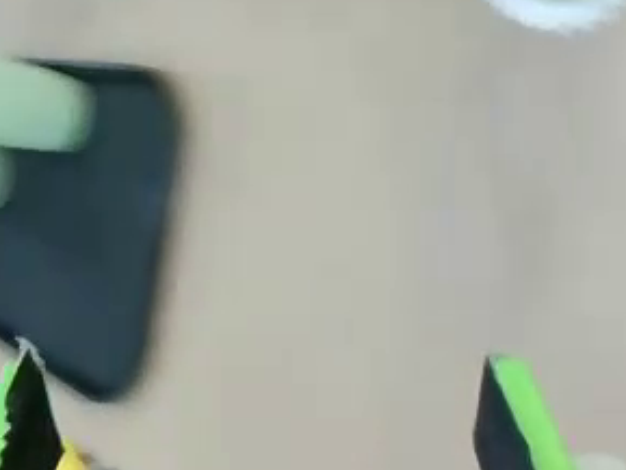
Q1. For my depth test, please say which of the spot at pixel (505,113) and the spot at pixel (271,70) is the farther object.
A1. The spot at pixel (271,70), I'd say.

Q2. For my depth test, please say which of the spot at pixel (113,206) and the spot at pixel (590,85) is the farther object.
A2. The spot at pixel (113,206), I'd say.

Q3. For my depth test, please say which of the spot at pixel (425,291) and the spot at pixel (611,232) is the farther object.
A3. The spot at pixel (425,291), I'd say.

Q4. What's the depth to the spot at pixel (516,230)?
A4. I'd estimate 40.1 centimetres.

